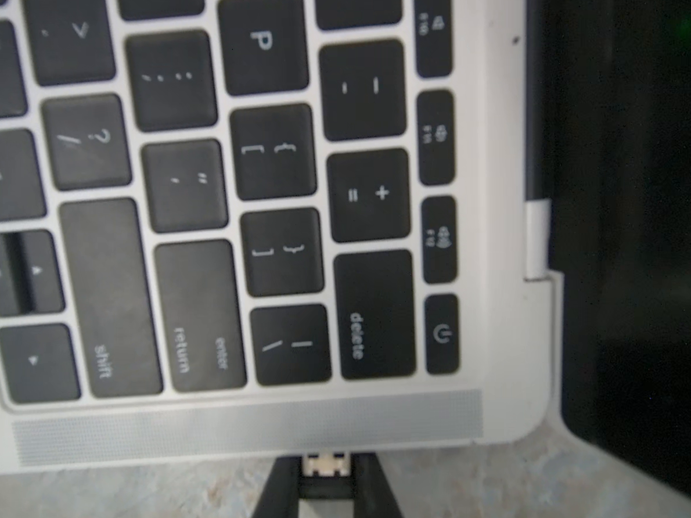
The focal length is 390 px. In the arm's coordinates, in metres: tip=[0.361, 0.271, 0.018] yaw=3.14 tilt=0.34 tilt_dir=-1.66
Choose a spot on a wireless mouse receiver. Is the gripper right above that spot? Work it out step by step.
Wireless mouse receiver: pixel (326, 489)
Going straight down, the gripper lands at: (333, 469)
Gap right in the picture ≈ -0.002 m
Gap up in the picture ≈ -0.004 m
Picture right, in the arm's axes = (cos(yaw), sin(yaw)) = (cos(3.14), sin(3.14)) = (-1.000, 0.002)
Picture up, in the arm's axes = (-sin(yaw), cos(yaw)) = (-0.002, -1.000)
Move = gap right × picture right + gap up × picture up = -0.002 × (-1.000, 0.002) + (-0.004) × (-0.002, -1.000) = (0.002, 0.004) m
Goal = tip + move = (0.361, 0.271) + (0.002, 0.004) = (0.363, 0.275) m
Distance to move = √(0.002² + 0.004²) = 0.004 m
Lined up (within 0.02 m)? 0.004 < 0.02, so yes
